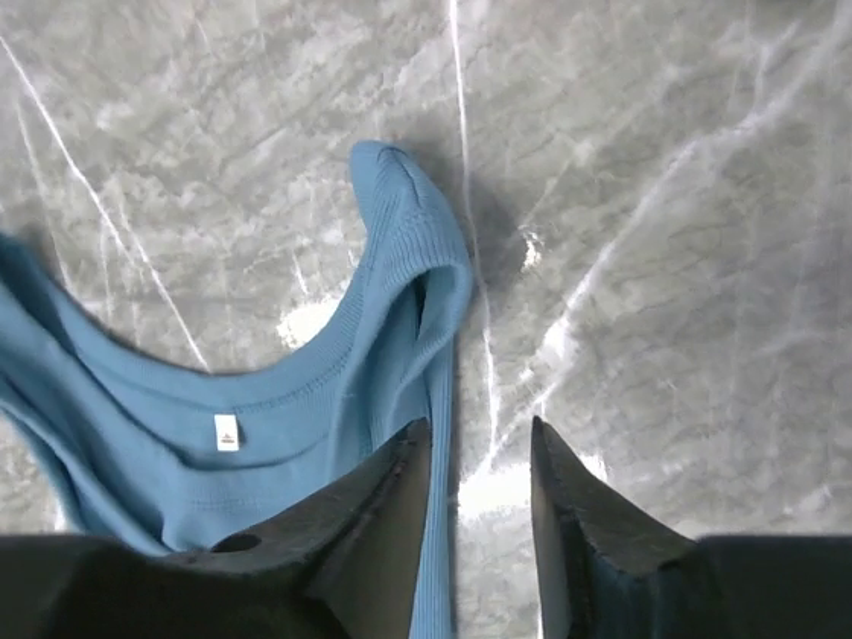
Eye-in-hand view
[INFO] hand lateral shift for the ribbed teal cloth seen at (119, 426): 6.8in left
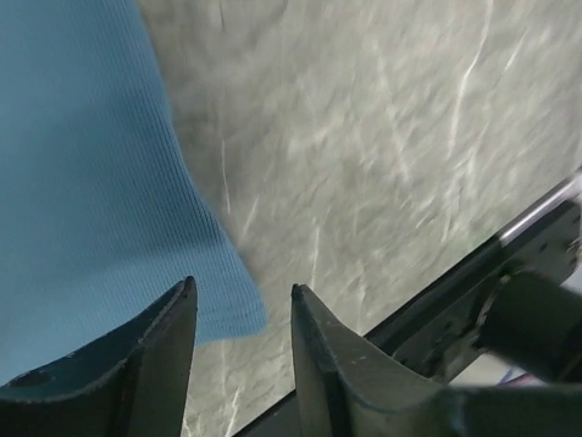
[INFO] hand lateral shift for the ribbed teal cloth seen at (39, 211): 2.8in left
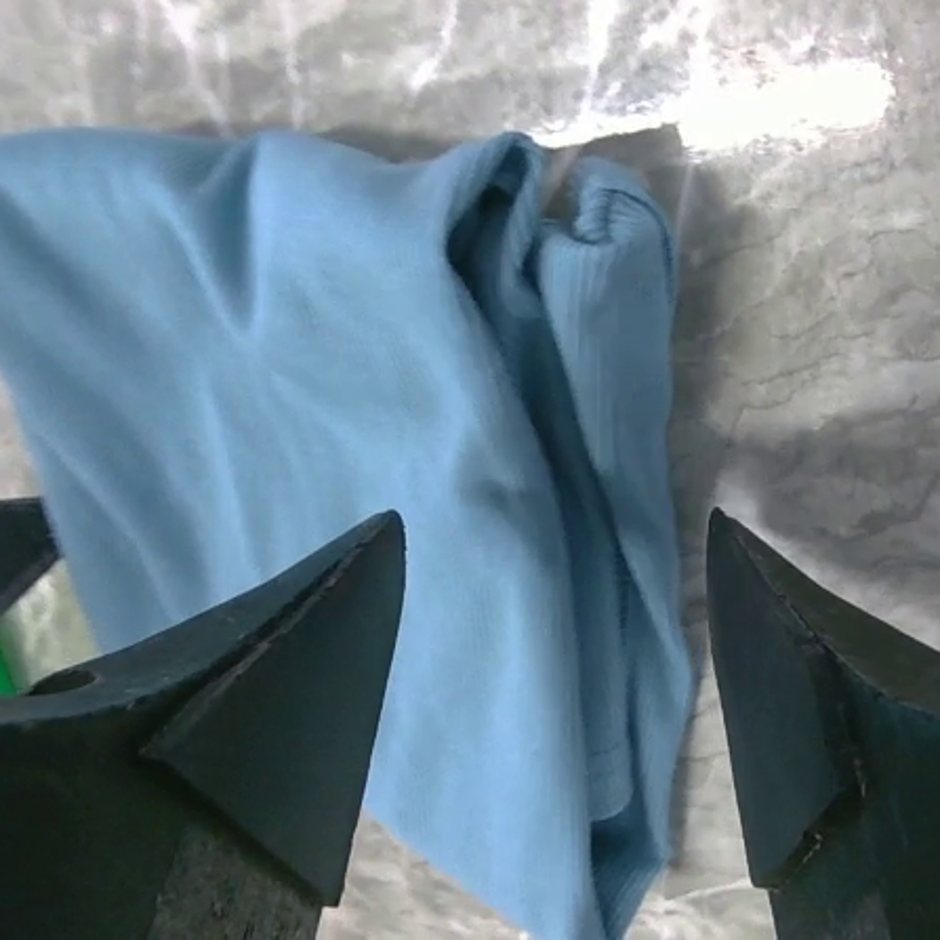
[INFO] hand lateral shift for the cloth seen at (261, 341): 2.6in left
